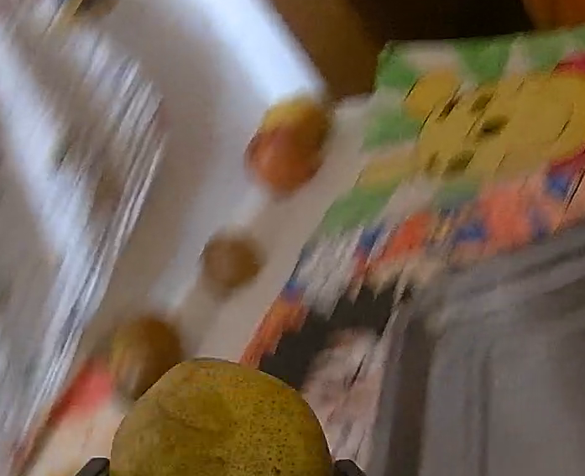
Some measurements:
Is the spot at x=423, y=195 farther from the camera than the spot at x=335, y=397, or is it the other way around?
The spot at x=423, y=195, I'd say.

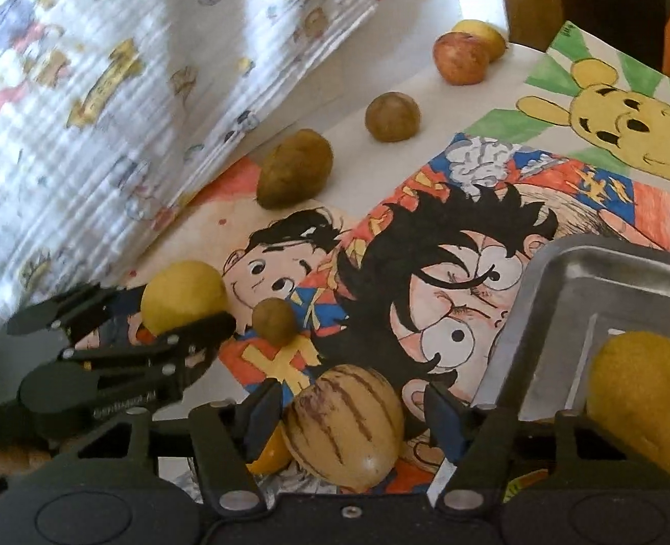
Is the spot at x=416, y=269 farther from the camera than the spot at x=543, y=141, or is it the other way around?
The spot at x=543, y=141, I'd say.

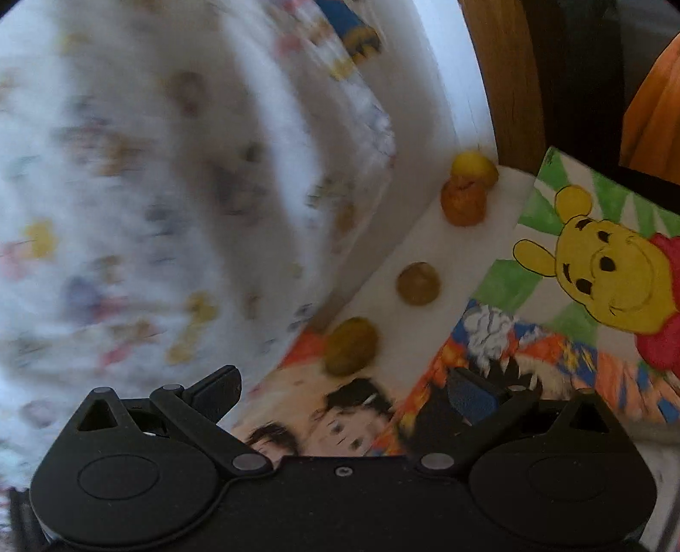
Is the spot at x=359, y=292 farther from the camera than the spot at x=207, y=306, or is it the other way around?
The spot at x=359, y=292, I'd say.

